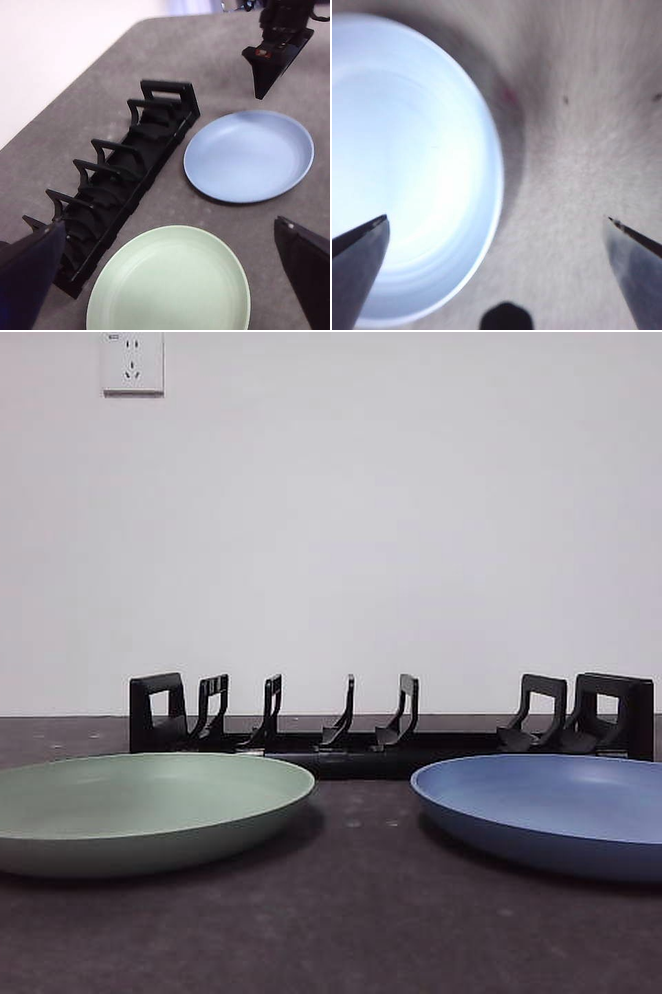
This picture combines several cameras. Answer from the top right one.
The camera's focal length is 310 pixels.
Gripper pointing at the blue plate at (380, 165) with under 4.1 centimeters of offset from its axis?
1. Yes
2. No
2. No
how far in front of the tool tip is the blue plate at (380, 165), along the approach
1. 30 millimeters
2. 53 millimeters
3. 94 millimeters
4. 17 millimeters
3. 94 millimeters
